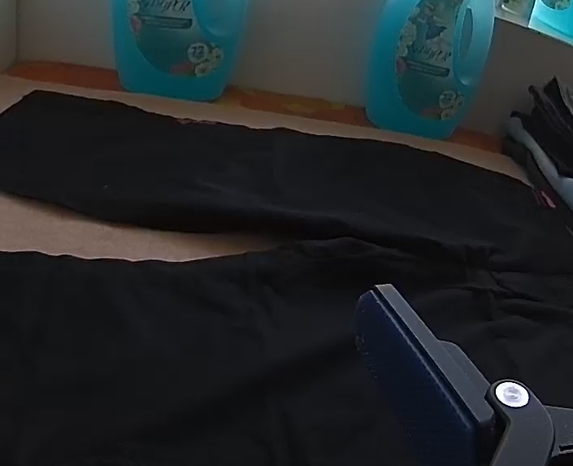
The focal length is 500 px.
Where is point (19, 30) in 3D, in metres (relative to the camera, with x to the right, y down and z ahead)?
(-0.363, -0.278, 0.576)

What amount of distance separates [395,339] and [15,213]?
0.34 meters

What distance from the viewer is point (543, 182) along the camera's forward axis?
60.4cm

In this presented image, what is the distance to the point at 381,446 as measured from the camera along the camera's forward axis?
0.877 feet

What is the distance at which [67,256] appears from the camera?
32.0 cm

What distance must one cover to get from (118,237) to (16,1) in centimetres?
43.2

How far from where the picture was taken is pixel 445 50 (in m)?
0.58

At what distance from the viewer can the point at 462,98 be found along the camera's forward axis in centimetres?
63.4

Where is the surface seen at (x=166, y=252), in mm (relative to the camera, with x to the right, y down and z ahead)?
(-88, 15, 362)

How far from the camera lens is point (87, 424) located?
22.8 centimetres

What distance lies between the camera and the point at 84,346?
0.27 metres

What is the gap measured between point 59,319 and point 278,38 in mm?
485

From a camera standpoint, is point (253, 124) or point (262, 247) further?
point (253, 124)

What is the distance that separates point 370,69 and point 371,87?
0.02 metres

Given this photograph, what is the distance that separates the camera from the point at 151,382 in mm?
261

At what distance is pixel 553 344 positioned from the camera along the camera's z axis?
369mm

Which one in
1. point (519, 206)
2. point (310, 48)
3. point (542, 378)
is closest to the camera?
point (542, 378)

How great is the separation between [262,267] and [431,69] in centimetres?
38.6

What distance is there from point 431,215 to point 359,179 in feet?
0.27

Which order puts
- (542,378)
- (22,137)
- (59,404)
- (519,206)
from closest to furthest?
(59,404), (542,378), (22,137), (519,206)

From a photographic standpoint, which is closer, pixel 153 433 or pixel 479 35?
pixel 153 433

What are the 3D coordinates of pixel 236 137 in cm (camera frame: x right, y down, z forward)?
(-5.2, -10.0, 51.8)

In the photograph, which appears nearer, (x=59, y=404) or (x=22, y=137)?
(x=59, y=404)
